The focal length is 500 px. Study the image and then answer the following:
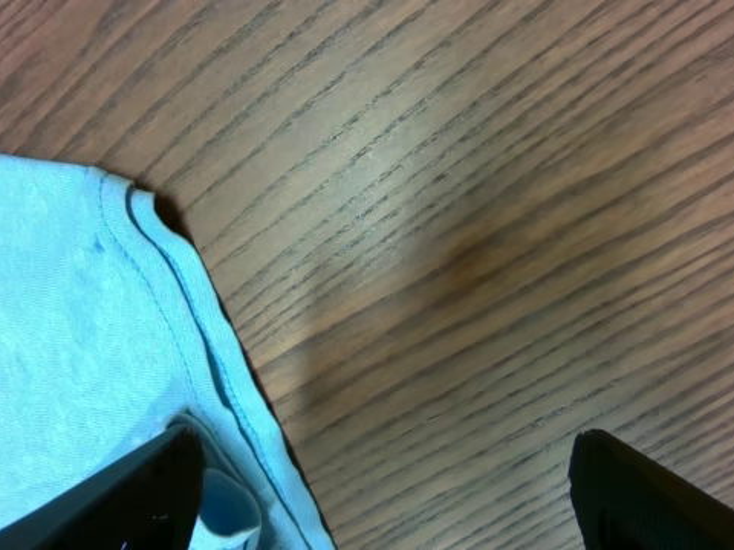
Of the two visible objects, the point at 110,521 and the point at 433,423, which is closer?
the point at 110,521

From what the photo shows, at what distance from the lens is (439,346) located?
0.155 m

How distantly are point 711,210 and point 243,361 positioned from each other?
15.0 cm

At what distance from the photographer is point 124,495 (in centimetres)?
7.0

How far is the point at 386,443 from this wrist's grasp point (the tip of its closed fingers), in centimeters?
7.0

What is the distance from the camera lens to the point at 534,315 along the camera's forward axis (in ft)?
0.492

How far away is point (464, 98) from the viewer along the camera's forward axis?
0.472 ft

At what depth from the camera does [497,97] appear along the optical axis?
14.3 cm

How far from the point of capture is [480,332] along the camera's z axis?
15.3 cm

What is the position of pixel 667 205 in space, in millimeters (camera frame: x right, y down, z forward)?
(88, -20, 141)

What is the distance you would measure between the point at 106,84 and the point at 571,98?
0.465 feet

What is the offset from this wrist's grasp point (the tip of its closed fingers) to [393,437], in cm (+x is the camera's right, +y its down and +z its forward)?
(0.5, 1.9, 6.7)

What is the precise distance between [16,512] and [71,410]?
0.048 m

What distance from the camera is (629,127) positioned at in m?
0.139

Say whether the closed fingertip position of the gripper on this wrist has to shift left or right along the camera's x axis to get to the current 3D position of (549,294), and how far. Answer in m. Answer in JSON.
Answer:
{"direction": "right", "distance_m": 0.052}

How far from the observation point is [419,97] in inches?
5.72

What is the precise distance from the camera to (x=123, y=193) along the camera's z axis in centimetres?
15.9

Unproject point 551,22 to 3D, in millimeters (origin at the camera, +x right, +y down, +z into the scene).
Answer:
(52, -72, 138)

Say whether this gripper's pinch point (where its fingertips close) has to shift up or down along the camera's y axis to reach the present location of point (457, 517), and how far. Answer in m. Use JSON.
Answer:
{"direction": "down", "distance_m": 0.046}

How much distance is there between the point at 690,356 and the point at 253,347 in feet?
0.446

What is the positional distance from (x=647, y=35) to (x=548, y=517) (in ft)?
0.490

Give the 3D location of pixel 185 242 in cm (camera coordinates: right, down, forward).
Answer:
(-5.8, -1.1, 16.0)

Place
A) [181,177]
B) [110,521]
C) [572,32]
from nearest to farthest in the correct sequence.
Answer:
[110,521], [572,32], [181,177]

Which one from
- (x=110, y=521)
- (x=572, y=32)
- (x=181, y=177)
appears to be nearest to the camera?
(x=110, y=521)

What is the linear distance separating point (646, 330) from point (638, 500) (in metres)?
0.090

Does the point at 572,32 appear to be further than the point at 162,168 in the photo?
No

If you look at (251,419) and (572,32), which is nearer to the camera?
(572,32)
